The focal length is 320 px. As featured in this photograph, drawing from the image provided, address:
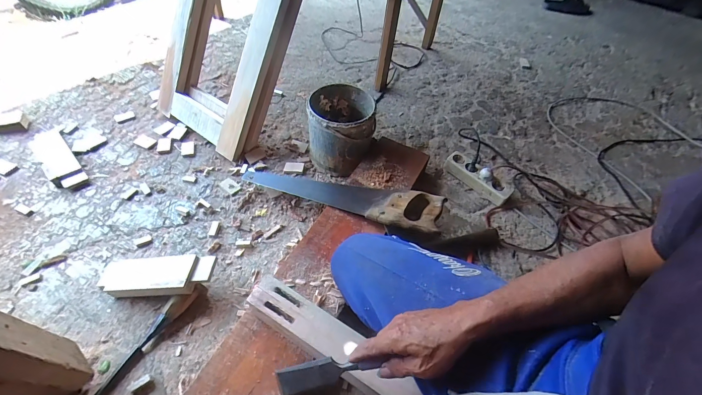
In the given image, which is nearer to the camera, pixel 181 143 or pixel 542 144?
pixel 181 143

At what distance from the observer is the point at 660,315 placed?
0.24 meters

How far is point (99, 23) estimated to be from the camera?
1263mm

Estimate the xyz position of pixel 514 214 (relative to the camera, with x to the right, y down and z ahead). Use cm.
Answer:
(45.1, 4.6, 88.2)

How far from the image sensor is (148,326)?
24.85 inches

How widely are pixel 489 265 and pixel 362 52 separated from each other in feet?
3.25

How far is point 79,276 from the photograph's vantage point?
676 mm

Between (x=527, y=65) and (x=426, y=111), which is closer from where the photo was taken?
(x=426, y=111)

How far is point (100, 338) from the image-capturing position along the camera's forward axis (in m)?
0.61

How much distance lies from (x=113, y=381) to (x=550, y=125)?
4.679 ft

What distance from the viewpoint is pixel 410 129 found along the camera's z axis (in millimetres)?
1067

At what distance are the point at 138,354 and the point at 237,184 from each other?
17.02 inches

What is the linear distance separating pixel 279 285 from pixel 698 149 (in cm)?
145.0

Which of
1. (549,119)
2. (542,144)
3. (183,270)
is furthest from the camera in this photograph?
(549,119)

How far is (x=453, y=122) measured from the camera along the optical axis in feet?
3.62

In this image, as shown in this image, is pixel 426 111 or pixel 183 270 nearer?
pixel 183 270

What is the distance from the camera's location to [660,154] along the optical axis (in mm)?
1084

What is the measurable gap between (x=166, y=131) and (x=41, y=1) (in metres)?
1.20

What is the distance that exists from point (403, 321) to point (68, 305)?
0.67m

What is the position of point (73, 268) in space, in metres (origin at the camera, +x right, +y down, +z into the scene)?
(-0.595, 0.151, 0.687)

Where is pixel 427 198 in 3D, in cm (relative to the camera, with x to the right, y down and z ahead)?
(18.0, 0.3, 75.7)

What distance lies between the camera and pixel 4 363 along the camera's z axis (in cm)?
36.8

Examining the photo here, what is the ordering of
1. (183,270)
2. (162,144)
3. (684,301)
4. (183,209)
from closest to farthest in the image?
1. (684,301)
2. (183,270)
3. (183,209)
4. (162,144)
